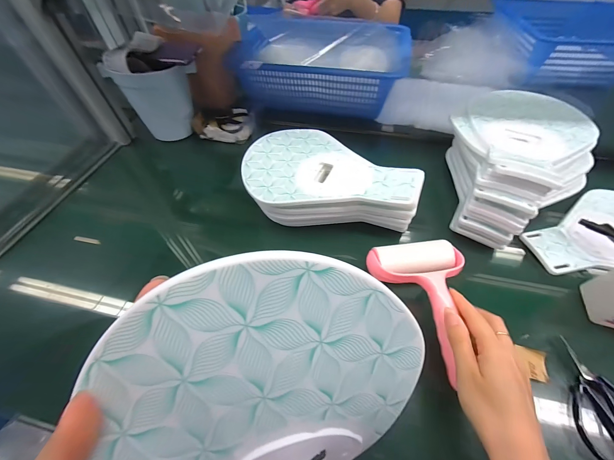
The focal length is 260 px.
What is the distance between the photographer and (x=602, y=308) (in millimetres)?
309

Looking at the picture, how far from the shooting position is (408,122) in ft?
1.95

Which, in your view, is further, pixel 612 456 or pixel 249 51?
pixel 249 51

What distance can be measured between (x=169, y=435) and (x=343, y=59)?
712 millimetres

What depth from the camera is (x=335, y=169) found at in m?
0.40

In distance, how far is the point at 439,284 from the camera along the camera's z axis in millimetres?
296

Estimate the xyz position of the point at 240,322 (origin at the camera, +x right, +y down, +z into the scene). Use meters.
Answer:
(-0.030, 0.041, 0.115)

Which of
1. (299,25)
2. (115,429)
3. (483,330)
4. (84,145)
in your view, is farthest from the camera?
(299,25)

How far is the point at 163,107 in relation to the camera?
1.635 feet

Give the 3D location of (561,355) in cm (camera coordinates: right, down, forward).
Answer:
(29.6, 14.6, 30.0)

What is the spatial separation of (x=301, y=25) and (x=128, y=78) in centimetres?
49.4

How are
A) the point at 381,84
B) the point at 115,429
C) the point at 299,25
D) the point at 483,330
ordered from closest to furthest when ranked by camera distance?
the point at 115,429
the point at 483,330
the point at 381,84
the point at 299,25

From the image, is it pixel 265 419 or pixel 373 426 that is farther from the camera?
pixel 373 426

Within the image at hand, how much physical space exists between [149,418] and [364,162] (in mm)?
379

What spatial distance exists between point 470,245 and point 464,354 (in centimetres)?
23.8

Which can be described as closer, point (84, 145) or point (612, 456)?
point (612, 456)

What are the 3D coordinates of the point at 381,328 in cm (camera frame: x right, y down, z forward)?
(3.9, 5.2, 13.4)

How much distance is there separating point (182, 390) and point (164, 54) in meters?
0.60

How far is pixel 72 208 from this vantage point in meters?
0.53

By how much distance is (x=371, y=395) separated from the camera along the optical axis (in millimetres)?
144

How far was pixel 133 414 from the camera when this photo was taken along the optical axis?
0.380ft

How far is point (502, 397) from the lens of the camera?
7.91 inches

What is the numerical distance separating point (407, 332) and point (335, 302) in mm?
48
